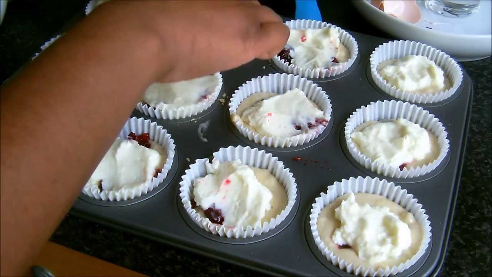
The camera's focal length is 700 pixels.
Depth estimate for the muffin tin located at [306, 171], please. Roughly 17.1 in.
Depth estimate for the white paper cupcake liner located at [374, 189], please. Roughly 16.8 in.
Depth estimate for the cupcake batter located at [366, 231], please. Roughly 15.7 in.
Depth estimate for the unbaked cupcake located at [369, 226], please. Roughly 15.8 in.
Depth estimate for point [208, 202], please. Roughly 16.3 in.
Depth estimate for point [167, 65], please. Roughly 13.4 in.
